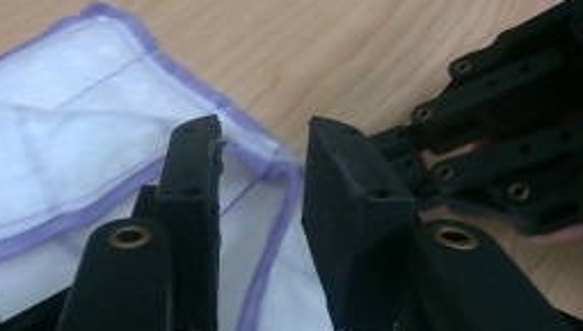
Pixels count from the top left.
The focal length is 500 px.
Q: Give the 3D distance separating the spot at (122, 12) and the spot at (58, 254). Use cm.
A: ~12.7 cm
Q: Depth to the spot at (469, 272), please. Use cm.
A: ~6.9 cm
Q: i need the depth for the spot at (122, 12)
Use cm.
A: ~23.3 cm
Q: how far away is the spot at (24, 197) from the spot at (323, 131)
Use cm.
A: ~13.0 cm
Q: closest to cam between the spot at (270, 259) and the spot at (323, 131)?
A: the spot at (323, 131)
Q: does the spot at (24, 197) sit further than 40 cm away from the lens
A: no
